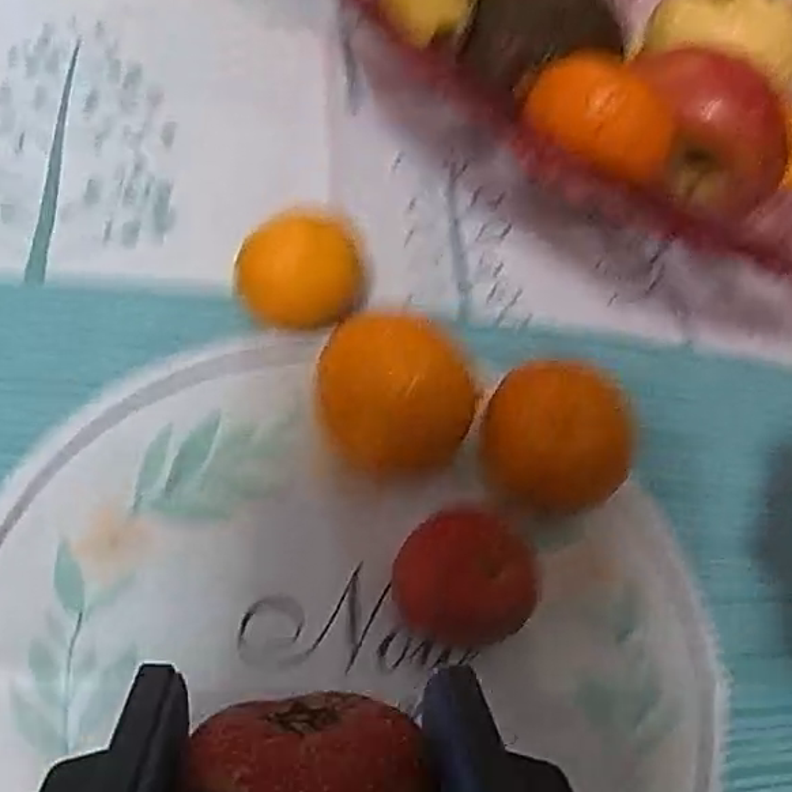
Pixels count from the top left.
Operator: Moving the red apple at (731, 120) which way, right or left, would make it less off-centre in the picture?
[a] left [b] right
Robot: [a] left
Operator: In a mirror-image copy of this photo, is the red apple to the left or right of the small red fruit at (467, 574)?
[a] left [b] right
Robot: [a] left
